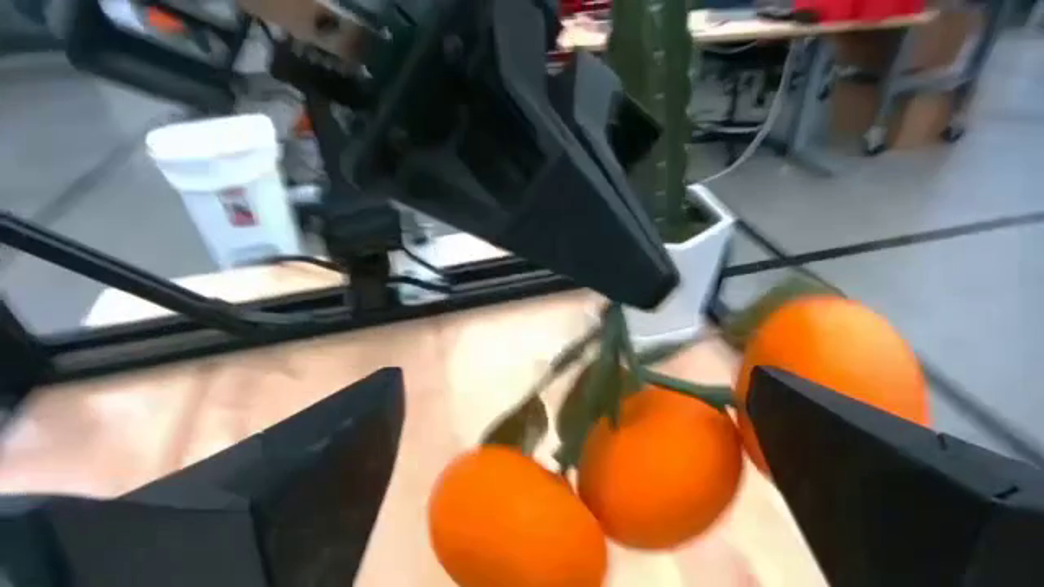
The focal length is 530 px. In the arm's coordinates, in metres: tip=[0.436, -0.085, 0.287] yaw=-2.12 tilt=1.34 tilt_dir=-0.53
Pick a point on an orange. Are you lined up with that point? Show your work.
Orange: pixel (661, 465)
Where the gripper would land if lowered vertically: (577, 469)
Gap right in the picture ≈ 0.019 m
Gap up in the picture ≈ -0.004 m
Picture right, in the arm's axes = (cos(yaw), sin(yaw)) = (cos(-2.12), sin(-2.12)) = (-0.522, -0.853)
Picture up, in the arm's axes = (-sin(yaw), cos(yaw)) = (0.853, -0.522)
Move = gap right × picture right + gap up × picture up = 0.019 × (-0.522, -0.853) + (-0.004) × (0.853, -0.522) = (-0.013, -0.014) m
Goal = tip + move = (0.436, -0.085) + (-0.013, -0.014) = (0.423, -0.099) m
Distance to move = √((-0.013)² + (-0.014)²) = 0.019 m
Lined up (within 0.02 m)? 0.019 < 0.02, so yes
